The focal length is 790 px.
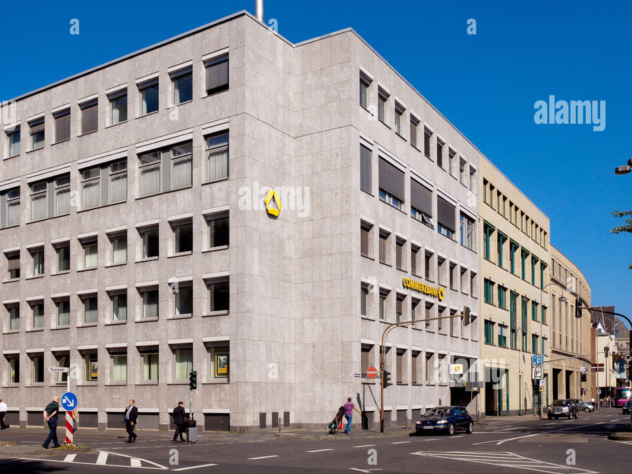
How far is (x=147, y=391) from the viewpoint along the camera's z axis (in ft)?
140

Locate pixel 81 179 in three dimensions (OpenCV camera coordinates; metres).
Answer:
(-14.53, -3.55, 48.27)

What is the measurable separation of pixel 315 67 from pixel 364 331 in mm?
15579

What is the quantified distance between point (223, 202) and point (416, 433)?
1525 cm

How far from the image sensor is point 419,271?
5504 centimetres

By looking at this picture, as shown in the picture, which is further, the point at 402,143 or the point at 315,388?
the point at 402,143

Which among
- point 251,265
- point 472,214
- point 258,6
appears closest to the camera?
point 251,265

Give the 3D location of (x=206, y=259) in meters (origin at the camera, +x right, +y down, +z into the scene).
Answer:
(-5.78, 1.17, 41.58)

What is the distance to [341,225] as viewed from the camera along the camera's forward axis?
4410 centimetres

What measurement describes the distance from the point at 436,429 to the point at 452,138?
30.6m

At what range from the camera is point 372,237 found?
156ft

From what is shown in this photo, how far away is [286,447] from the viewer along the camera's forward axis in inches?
1184

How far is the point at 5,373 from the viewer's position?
50.0 m

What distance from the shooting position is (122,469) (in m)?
20.2

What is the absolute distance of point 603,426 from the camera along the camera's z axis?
50.9 meters

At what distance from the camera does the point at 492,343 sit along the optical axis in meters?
70.1

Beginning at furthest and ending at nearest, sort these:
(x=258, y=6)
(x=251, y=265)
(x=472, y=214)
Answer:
(x=472, y=214)
(x=258, y=6)
(x=251, y=265)

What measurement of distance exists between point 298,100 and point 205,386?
688 inches

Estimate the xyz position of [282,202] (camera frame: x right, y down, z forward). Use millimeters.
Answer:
(-1864, -1959, 44418)

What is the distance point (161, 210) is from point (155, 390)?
9871mm

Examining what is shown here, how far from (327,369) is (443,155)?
2455cm

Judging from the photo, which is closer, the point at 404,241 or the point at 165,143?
the point at 165,143

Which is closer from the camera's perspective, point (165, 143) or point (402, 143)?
point (165, 143)
